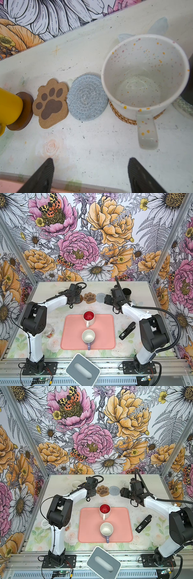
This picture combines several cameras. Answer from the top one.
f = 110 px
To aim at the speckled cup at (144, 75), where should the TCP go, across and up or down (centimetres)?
Right: 10.2 centimeters, then up: 3.9 centimeters
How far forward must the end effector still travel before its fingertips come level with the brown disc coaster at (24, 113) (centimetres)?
19.8 centimeters
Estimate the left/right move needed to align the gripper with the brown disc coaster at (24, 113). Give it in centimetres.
Left: 18.1 centimeters
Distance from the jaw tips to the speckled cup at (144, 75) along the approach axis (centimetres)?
13.5 centimeters
